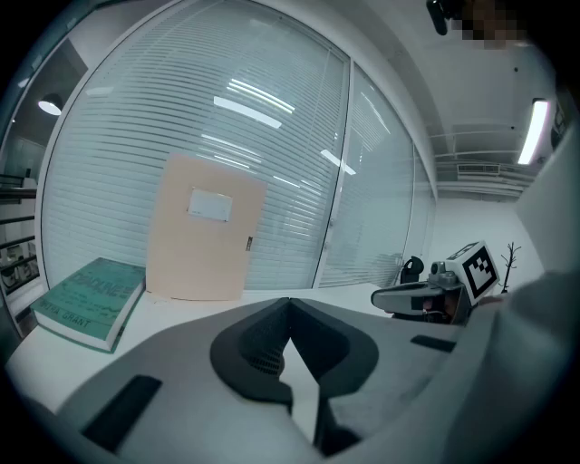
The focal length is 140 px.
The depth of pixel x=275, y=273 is 474 mm.
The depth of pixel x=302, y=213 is 496 mm.
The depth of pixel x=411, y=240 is 1235 mm.
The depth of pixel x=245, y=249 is 324 mm.
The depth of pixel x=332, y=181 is 543 mm.
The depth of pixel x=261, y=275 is 449 mm.
